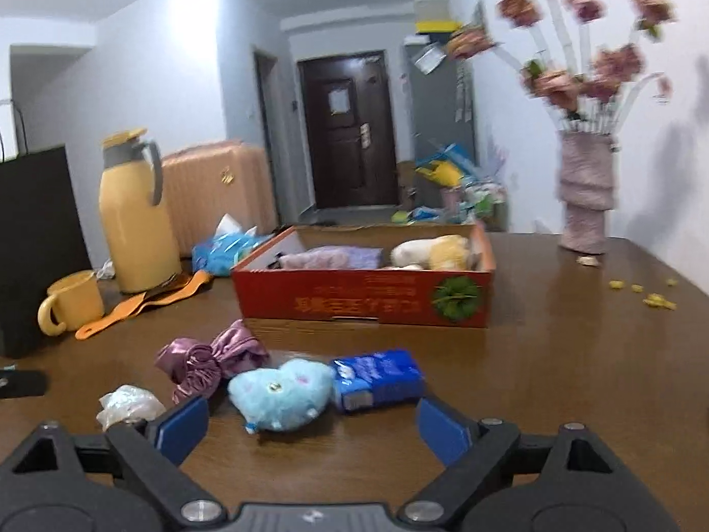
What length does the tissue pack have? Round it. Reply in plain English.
3 inches.
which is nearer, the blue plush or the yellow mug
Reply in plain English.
The blue plush is closer to the camera.
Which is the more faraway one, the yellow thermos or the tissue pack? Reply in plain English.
The yellow thermos, it's more distant.
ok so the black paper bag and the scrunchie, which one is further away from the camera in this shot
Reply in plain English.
The black paper bag, I'd say.
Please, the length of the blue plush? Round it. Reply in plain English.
I'd say 3 inches.
